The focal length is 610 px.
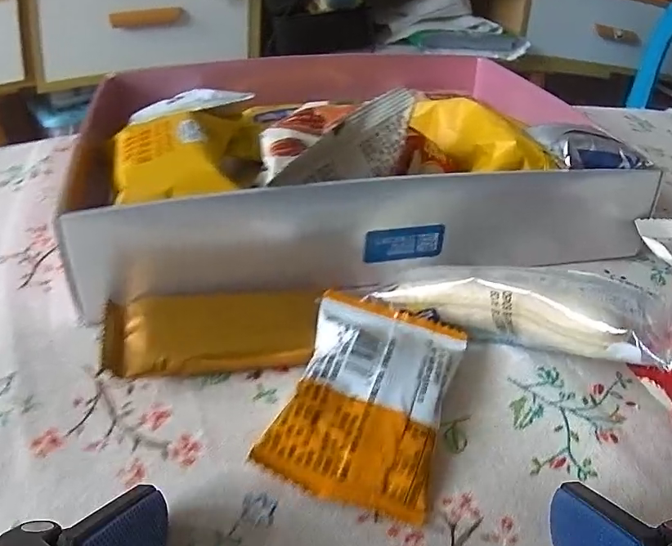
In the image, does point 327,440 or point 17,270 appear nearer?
point 327,440

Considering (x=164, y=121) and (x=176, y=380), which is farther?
(x=164, y=121)

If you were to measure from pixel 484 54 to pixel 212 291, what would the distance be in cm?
104.7

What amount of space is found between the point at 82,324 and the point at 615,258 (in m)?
0.235

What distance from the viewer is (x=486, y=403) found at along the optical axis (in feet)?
0.620

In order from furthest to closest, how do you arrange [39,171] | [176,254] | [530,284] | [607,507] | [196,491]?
[39,171]
[176,254]
[530,284]
[196,491]
[607,507]

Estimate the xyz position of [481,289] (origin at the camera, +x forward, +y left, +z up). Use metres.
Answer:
(0.194, -0.047, -0.005)

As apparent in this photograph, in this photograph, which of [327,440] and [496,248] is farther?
[496,248]

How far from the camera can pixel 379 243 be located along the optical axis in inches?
8.96

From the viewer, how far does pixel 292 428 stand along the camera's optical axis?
16.4 centimetres

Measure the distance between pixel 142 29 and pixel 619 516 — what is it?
3.397 ft

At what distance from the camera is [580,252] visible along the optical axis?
0.257m

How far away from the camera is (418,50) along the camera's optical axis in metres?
1.088

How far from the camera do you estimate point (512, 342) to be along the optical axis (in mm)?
204

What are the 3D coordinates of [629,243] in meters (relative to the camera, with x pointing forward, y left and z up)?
(0.262, -0.136, 0.016)

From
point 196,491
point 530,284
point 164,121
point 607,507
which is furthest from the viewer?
point 164,121

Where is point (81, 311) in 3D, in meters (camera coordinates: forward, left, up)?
(0.212, 0.094, -0.012)

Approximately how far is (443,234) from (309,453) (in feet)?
0.354

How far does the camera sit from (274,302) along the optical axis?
21.6 centimetres

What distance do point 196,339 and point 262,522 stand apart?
70mm

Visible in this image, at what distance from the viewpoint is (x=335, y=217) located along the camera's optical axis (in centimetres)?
21.7

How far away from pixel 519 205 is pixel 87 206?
0.556 feet

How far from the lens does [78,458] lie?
16.4cm
